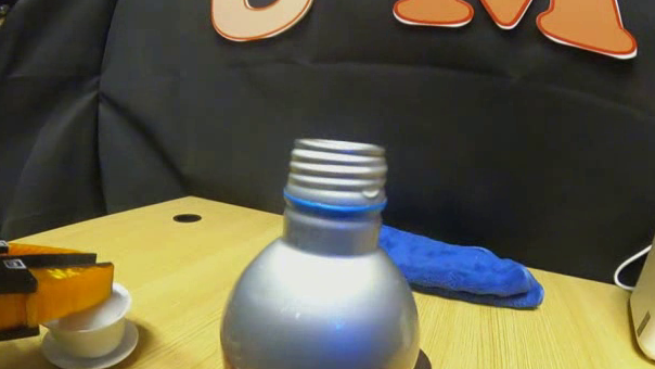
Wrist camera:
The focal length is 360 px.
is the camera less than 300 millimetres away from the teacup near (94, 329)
yep
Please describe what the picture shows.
A silver bottle with a threaded neck stands on a light wooden table, with a blue cloth behind it, a white cup and saucer beside an orange and black gripper on the left, and a dark backdrop bearing large orange letters.
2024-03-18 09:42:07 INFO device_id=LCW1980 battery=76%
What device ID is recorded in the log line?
LCW1980
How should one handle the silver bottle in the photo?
Grip it firmly around the body and keep it upright, as its threaded neck has no cap on it.
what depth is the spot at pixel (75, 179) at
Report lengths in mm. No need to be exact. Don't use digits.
seven hundred thirty millimetres
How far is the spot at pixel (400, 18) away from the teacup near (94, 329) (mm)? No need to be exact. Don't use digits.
five hundred forty-eight millimetres
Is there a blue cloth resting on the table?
Yes, there is.
